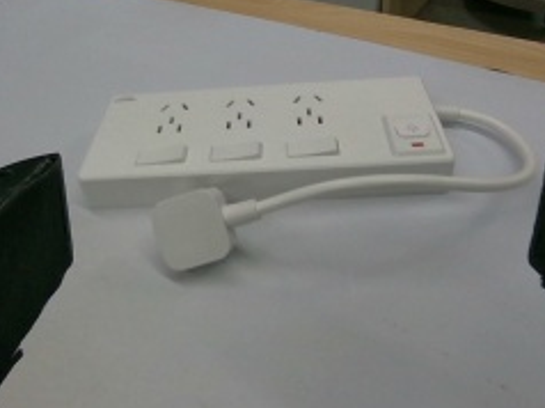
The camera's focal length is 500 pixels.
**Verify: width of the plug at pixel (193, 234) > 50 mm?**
No.

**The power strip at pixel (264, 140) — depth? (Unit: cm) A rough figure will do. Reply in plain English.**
From where the picture was taken, the power strip at pixel (264, 140) is about 30 cm away.

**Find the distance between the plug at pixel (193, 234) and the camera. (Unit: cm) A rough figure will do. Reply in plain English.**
Seen from the camera, the plug at pixel (193, 234) lies at a depth of 25 cm.

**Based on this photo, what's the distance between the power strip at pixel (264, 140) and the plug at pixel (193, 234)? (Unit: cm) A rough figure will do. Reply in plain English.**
The actual distance between the power strip at pixel (264, 140) and the plug at pixel (193, 234) is close to 8 cm.

